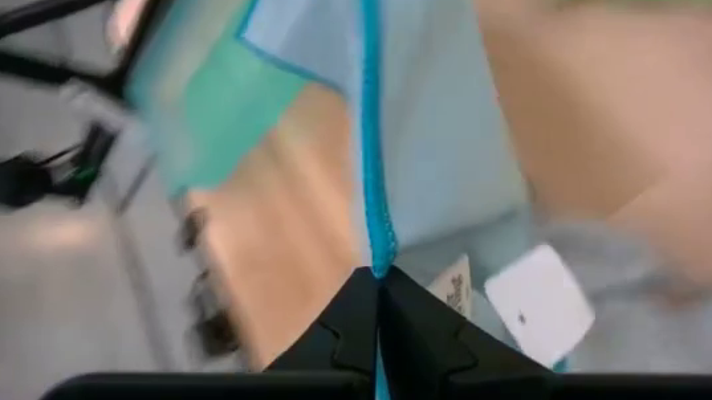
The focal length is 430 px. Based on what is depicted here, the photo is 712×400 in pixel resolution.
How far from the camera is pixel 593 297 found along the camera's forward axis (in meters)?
0.255

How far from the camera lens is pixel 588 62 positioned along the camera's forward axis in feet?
0.972

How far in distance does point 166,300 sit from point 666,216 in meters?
2.226

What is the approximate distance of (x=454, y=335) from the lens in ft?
0.226

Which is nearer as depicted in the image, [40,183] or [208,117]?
[208,117]

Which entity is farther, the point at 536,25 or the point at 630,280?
the point at 536,25

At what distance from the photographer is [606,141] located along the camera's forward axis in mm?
288

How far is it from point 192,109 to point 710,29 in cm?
53.6

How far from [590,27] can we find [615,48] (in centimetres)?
2.3

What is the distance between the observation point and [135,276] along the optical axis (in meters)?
2.312

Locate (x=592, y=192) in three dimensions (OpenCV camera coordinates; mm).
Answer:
(155, -5, 291)

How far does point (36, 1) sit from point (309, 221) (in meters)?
0.453

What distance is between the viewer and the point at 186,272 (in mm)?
2003

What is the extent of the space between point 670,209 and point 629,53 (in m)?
0.102

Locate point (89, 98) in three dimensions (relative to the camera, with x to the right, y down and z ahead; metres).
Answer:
(-0.392, -0.149, 0.607)

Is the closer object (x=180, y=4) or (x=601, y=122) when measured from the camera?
(x=601, y=122)

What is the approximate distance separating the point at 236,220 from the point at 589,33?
39.7cm

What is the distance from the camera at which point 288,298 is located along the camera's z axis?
0.457m

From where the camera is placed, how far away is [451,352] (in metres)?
0.063

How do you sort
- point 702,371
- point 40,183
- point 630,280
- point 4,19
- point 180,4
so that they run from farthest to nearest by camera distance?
point 40,183, point 180,4, point 4,19, point 630,280, point 702,371

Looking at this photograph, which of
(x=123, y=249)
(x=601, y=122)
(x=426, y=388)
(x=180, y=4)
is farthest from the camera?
(x=123, y=249)

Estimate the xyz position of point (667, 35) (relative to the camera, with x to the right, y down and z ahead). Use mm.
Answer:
(189, -100, 272)

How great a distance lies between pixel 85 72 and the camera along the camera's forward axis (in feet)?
2.011
